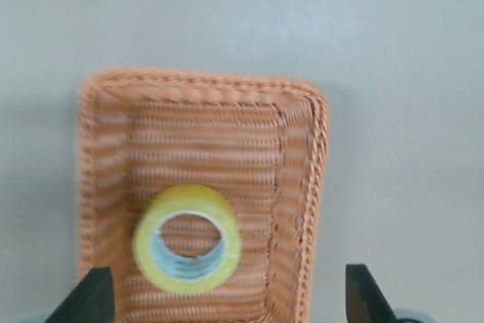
The breadth of the tape is about 11 cm.
In this image, the depth of the basket is roughly 44 cm.
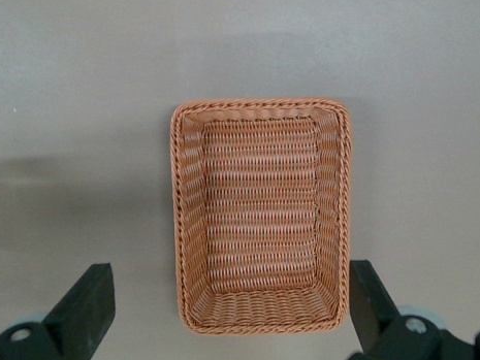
The breadth of the basket is about 24 cm.
In this image, the depth of the basket is roughly 56 cm.
